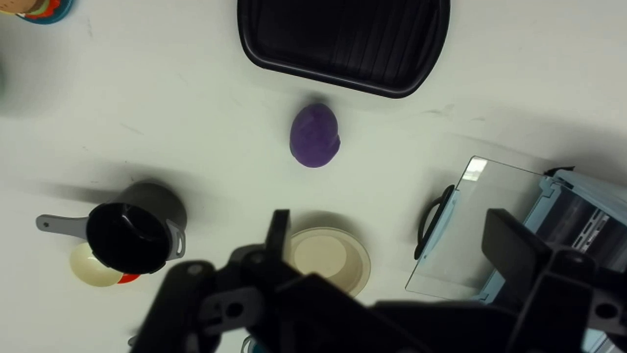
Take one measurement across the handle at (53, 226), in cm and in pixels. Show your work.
Physical size ≈ 6.7 cm
Edges: (36, 225), (85, 228)
Apparent size = √((85 − 36)² + (228 − 225)²) = 49 px
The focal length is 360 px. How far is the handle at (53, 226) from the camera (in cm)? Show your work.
Distance = focal length × physical size ÷ apparent size = 360 × 6.7 ÷ 49 = 49.2 cm
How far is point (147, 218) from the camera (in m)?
0.56
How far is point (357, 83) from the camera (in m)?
0.47
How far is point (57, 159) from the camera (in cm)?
52.5
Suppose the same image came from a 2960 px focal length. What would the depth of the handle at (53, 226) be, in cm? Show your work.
Distance = focal length × physical size ÷ apparent size = 2960 × 6.7 ÷ 49 = 404.7 cm
